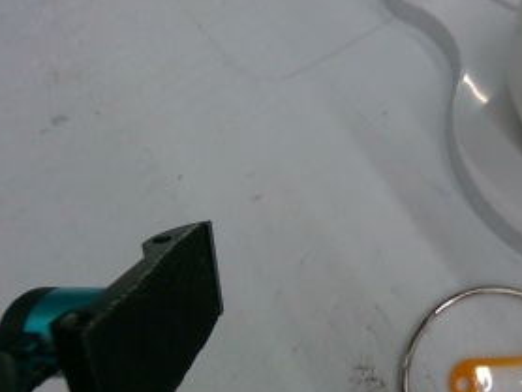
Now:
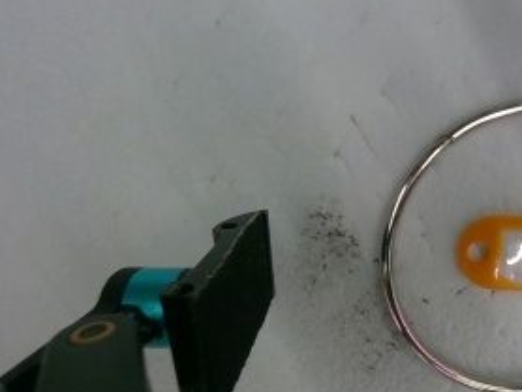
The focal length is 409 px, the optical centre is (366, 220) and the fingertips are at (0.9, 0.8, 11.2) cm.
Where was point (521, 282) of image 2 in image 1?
out of view
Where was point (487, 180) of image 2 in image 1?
[461, 338]
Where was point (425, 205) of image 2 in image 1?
[425, 356]
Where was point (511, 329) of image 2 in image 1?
out of view
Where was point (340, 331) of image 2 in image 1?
out of view
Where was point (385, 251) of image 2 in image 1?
[402, 388]
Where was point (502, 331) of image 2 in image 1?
out of view
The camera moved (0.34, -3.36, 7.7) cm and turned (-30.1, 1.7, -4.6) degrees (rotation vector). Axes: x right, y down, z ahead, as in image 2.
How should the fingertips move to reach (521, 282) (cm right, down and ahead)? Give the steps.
In image 1: out of view, so can't triangulate
Depth by eye ≈ 11.8 cm
Right of the camera = (x - centre x) × depth / focal length = (521 - 366) × 11.8 / 409 = 4.5 cm
Down from the camera = (y - centre y) × depth / focal length = (282 - 220) × 11.8 / 409 = 1.8 cm
From the fingertips = (right, down, depth) - fingertips = (4.5, 1.8, 11.8) - (0.9, 0.8, 11.2) = (3.6, 1.0, 0.6) cm
Between the fingers? maybe
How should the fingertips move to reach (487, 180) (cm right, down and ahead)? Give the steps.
In image 1: (461, 338)
Lens distortion: small
Corrected for the turn = (461, 338) rotated by (30.1, -1.7, 4.6) degrees = (446, 125)
Parallax in y = 125 - 180 = -55 px
Pixels from centre = 125 - 220 = -95 px
Depth = (focal length × move down - pixels from centre × move ahead) / parallax = (409 × (-3.36) - (-95) × 7.7) / (-55) = (-1374.24 - (-731.5)) / (-55) = -642.74 / (-55) = 11.7 cm
Right of the camera = (x - centre x) × depth / focal length = (487 - 366) × 11.7 / 409 = 3.5 cm
Down from the camera = (y - centre y) × depth / focal length = (180 - 220) × 11.7 / 409 = -1.1 cm
From the fingertips = (right, down, depth) - fingertips = (3.5, -1.1, 11.7) - (0.9, 0.8, 11.2) = (2.6, -1.9, 0.5) cm
Between the fingers? maybe
